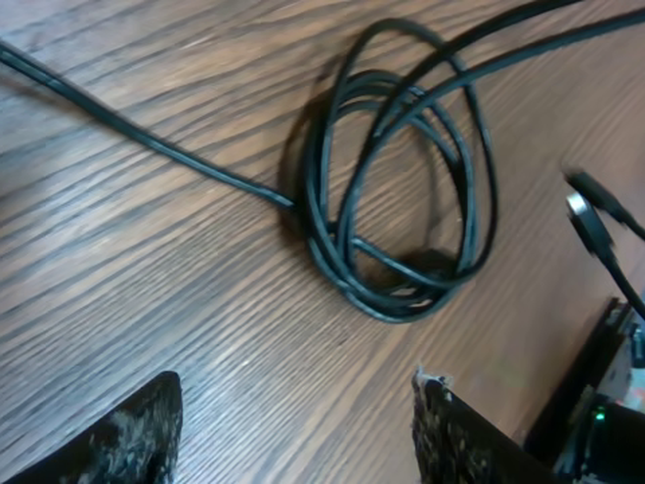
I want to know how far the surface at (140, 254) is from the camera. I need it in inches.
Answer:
It's 5.8 in away.
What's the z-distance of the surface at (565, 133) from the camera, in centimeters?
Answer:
Roughly 34.8 cm.
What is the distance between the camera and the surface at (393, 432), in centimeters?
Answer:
It's roughly 25.2 cm from the lens.
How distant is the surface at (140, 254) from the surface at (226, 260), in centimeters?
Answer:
I'd say 3.3 cm.
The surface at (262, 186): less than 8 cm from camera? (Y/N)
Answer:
N
